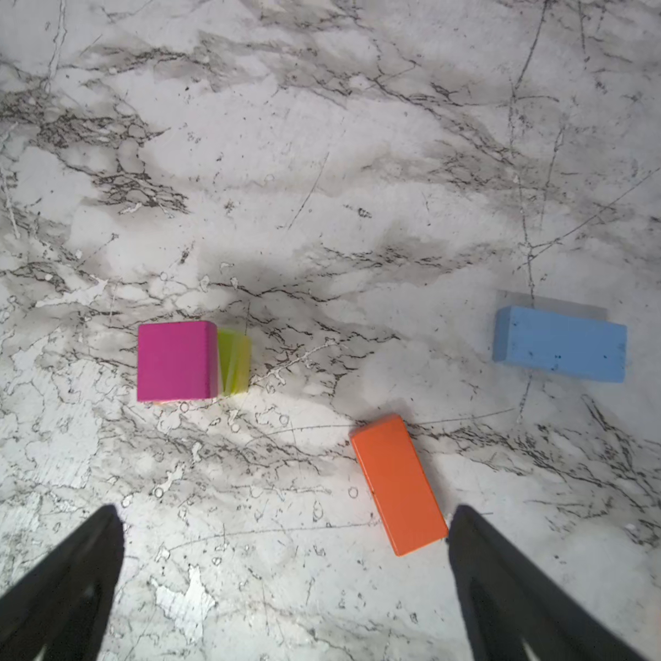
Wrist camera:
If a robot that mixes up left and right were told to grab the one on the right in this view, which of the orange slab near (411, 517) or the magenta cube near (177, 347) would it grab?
the magenta cube
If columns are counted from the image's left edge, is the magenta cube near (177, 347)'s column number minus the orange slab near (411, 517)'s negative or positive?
negative
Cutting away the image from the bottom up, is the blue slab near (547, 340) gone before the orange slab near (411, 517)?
no
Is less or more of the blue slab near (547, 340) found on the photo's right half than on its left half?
more
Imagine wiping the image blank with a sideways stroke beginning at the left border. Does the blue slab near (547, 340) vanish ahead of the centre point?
no
